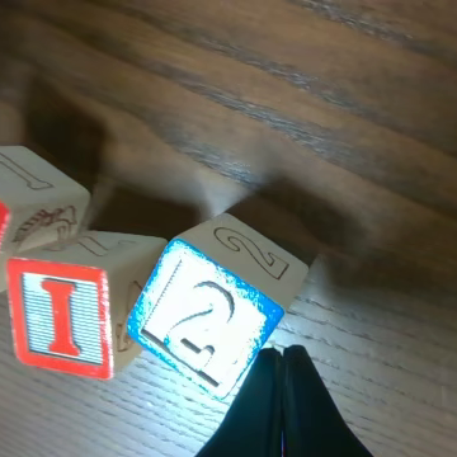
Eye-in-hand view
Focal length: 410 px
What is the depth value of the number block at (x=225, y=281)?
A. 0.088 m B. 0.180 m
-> A
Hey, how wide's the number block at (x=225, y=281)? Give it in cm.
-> 2.9 cm
